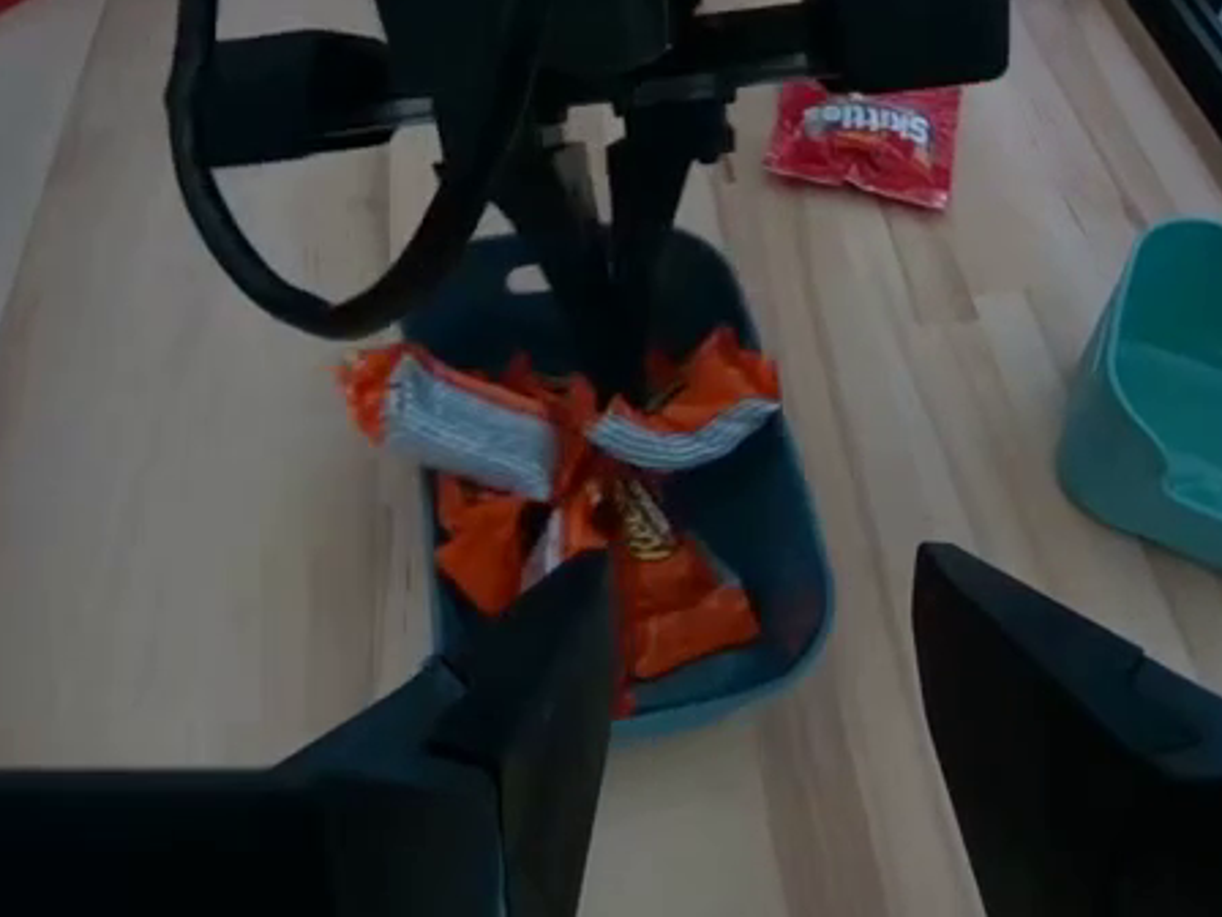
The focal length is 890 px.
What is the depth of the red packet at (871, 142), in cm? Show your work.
Real span ≈ 8.2 cm
Edges: (772, 132), (957, 151)
Apparent span = √((957 − 772)² + (151 − 132)²) = 186 px
Depth = focal length × real span ÷ apparent span = 890 × 8.2 ÷ 186 = 39.2 cm
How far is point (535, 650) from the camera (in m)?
0.078
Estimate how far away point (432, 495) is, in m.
0.254
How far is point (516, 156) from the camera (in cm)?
20.7
